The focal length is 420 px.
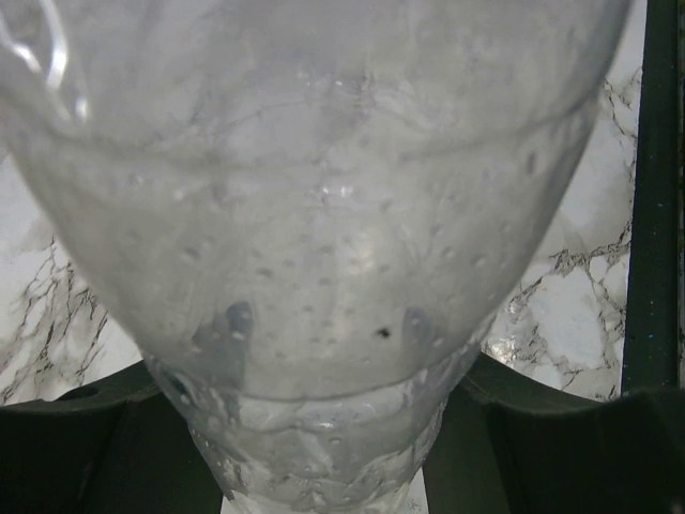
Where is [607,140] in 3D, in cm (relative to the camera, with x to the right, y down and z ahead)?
(18.1, -8.4, 28.7)

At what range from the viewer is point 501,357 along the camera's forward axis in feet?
0.73

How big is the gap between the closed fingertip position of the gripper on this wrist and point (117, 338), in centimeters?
14.9

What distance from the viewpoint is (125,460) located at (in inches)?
2.48

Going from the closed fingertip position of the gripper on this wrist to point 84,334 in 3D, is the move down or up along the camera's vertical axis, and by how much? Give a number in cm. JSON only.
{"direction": "down", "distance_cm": 2.2}

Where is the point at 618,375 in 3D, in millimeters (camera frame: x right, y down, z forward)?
(142, 59, 216)

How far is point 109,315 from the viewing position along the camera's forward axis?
0.24 m

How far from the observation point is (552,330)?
0.23 meters

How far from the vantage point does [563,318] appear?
0.757 ft

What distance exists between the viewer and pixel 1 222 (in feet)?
0.89

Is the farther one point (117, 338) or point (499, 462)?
point (117, 338)

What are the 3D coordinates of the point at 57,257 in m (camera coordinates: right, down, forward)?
(-0.178, -0.003, 0.257)

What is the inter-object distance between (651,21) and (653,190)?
0.17 m

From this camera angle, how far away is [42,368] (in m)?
0.23

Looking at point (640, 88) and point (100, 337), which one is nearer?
point (100, 337)

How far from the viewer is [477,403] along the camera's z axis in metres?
0.07

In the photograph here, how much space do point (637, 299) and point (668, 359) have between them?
35 mm

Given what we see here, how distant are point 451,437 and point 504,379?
1.6cm

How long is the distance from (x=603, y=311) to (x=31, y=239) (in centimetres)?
34.7

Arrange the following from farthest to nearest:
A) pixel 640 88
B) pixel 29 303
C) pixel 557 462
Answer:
pixel 640 88, pixel 29 303, pixel 557 462

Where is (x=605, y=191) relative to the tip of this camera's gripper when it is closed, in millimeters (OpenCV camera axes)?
(174, -65, 119)

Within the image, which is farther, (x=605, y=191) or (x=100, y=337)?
(x=605, y=191)

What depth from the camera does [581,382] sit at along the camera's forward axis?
0.21 meters

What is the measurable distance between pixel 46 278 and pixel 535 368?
286 mm

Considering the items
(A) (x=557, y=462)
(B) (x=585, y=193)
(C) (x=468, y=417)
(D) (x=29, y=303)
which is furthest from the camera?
(B) (x=585, y=193)

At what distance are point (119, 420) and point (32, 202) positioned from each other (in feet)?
0.94

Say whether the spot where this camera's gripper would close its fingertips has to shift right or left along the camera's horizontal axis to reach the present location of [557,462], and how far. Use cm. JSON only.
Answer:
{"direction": "right", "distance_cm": 3.1}
